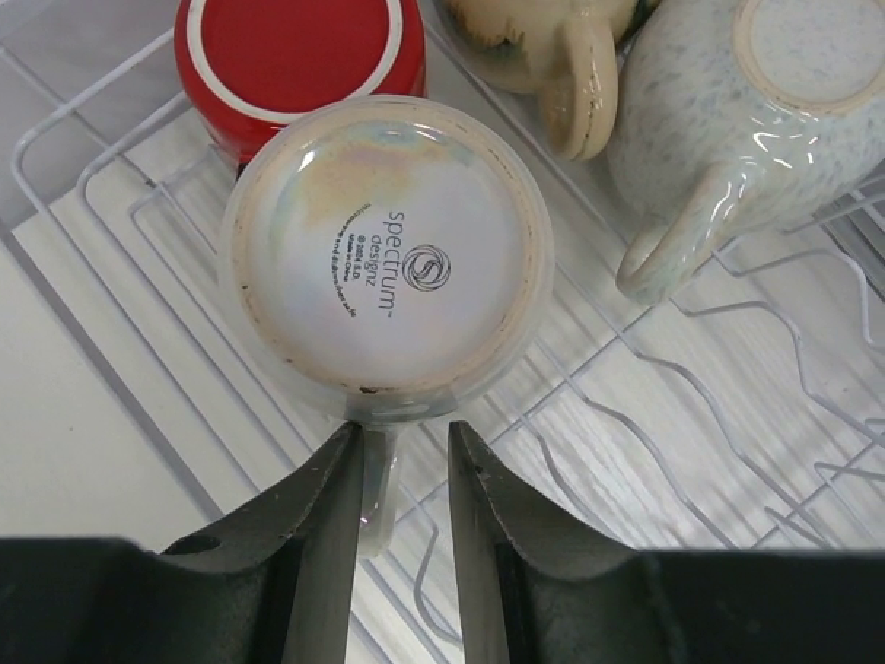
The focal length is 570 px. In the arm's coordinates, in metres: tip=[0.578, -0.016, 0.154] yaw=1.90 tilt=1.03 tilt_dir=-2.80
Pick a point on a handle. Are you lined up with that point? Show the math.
Handle: at (579, 101)
Going straight down, the gripper lands at: (404, 432)
Gap right in the picture ~ 0.064 m
Gap up in the picture ~ 0.124 m
Picture right, in the arm's axes = (cos(yaw), sin(yaw)) = (cos(1.90), sin(1.90)) = (-0.323, 0.946)
Picture up, in the arm's axes = (-sin(yaw), cos(yaw)) = (-0.946, -0.323)
Move = gap right * picture right + gap up * picture up = 0.064 * (-0.323, 0.946) + 0.124 * (-0.946, -0.323) = (-0.138, 0.020) m
New position = tip + move = (0.578, -0.016) + (-0.138, 0.020) = (0.440, 0.004) m
Length of the move = sqrt((-0.138)**2 + 0.020**2) = 0.139 m
Lined up (within 0.02 m)? 0.139 >= 0.02, so no
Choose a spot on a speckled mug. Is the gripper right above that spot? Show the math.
Speckled mug: at (750, 123)
Going straight down, the gripper lands at: (404, 432)
Gap right in the picture ~ 0.111 m
Gap up in the picture ~ 0.100 m
Picture right, in the arm's axes = (cos(yaw), sin(yaw)) = (cos(1.90), sin(1.90)) = (-0.323, 0.946)
Picture up, in the arm's axes = (-sin(yaw), cos(yaw)) = (-0.946, -0.323)
Move = gap right * picture right + gap up * picture up = 0.111 * (-0.323, 0.946) + 0.100 * (-0.946, -0.323) = (-0.130, 0.073) m
New position = tip + move = (0.578, -0.016) + (-0.130, 0.073) = (0.448, 0.057) m
Length of the move = sqrt((-0.130)**2 + 0.073**2) = 0.149 m
Lined up (within 0.02 m)? 0.149 >= 0.02, so no
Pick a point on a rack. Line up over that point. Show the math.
Rack: at (715, 416)
Going straight down, the gripper lands at: (404, 432)
Gap right in the picture ~ 0.147 m
Gap up in the picture ~ 0.011 m
Picture right, in the arm's axes = (cos(yaw), sin(yaw)) = (cos(1.90), sin(1.90)) = (-0.323, 0.946)
Picture up, in the arm's axes = (-sin(yaw), cos(yaw)) = (-0.946, -0.323)
Move = gap right * picture right + gap up * picture up = 0.147 * (-0.323, 0.946) + 0.011 * (-0.946, -0.323) = (-0.058, 0.136) m
New position = tip + move = (0.578, -0.016) + (-0.058, 0.136) = (0.520, 0.120) m
Length of the move = sqrt((-0.058)**2 + 0.136**2) = 0.148 m
Lined up already (within 0.02 m)? 0.148 >= 0.02, so no
